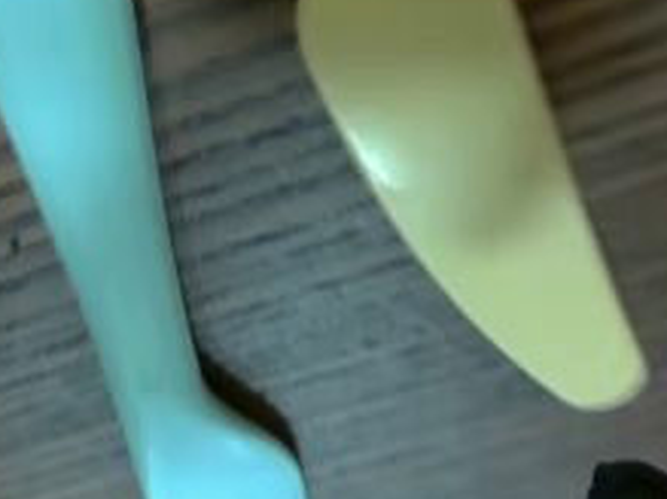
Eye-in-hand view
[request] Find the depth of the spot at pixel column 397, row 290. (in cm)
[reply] 13.6
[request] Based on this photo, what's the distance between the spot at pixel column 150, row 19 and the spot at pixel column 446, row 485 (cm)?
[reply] 8.1
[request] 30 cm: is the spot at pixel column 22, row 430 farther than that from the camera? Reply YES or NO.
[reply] NO
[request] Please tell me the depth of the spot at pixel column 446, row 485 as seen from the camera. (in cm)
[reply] 15.4
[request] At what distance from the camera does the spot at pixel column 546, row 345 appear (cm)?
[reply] 14.0
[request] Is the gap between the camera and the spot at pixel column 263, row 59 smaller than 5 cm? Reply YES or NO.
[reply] NO
